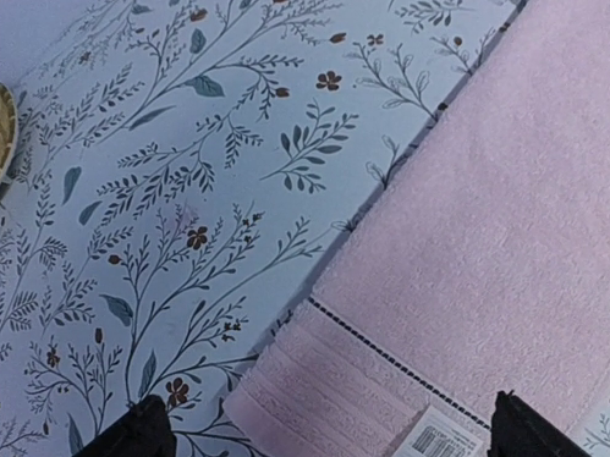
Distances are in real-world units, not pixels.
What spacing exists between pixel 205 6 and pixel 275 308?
26.2 cm

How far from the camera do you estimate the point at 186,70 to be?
0.294m

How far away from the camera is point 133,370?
22.5 cm

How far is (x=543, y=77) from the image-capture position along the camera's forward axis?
8.20 inches

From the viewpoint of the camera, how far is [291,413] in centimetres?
19.2

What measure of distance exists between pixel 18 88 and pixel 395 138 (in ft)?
1.325

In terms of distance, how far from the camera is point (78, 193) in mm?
283

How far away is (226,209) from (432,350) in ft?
0.456

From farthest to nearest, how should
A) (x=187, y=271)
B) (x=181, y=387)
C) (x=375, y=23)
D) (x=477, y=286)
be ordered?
(x=375, y=23) > (x=187, y=271) > (x=181, y=387) > (x=477, y=286)

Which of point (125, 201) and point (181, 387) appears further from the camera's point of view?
point (125, 201)

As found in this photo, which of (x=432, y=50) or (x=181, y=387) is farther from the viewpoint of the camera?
(x=432, y=50)

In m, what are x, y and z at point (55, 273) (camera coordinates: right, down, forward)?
(-0.181, 0.034, 0.265)

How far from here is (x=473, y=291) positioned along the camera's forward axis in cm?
19.0

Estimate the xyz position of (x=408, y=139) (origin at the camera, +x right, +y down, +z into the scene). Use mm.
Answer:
(59, -50, 228)

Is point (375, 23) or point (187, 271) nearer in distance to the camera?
point (187, 271)

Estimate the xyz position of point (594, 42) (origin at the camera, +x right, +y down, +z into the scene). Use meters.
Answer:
(0.188, -0.121, 0.206)

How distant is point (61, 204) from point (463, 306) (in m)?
0.286

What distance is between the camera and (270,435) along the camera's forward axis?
0.619ft

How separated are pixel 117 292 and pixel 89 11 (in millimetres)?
329

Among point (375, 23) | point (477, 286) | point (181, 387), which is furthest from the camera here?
point (375, 23)

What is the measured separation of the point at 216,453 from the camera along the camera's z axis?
7.78 inches

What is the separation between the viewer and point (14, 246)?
0.288 meters

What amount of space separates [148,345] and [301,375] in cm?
9.5
